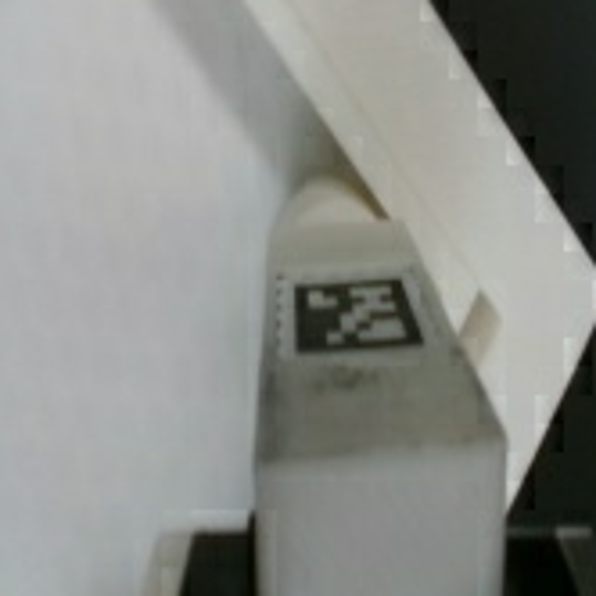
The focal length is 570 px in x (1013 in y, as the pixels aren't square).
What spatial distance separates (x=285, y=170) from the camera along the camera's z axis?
16.0 cm

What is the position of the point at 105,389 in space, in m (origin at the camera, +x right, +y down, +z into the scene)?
(-0.054, 0.015, 0.167)

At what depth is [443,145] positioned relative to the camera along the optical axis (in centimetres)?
13.2

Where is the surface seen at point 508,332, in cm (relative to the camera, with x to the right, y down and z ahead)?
(5.2, 0.5, 13.8)

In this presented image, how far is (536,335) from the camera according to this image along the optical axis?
0.138 metres

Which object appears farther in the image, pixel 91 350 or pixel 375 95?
pixel 91 350

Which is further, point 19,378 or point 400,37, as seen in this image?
point 19,378

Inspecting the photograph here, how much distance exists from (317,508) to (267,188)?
0.101m

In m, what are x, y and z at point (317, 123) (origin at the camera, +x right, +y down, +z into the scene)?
(0.006, -0.027, 0.158)

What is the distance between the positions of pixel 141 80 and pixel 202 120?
0.017m

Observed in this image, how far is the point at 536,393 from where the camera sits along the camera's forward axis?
0.140 m

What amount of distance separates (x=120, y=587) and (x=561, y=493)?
136mm

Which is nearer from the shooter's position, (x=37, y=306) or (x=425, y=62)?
(x=425, y=62)

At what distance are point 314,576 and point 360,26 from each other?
0.083m

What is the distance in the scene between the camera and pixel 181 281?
16.3 centimetres

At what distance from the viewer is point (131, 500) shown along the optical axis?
0.171 meters

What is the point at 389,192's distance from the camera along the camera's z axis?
13.4 centimetres

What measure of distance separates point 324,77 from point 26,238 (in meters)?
0.088

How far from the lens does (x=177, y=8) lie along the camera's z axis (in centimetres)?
15.4

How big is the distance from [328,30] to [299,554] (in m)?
0.082

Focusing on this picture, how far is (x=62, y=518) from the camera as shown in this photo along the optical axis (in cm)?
17.2
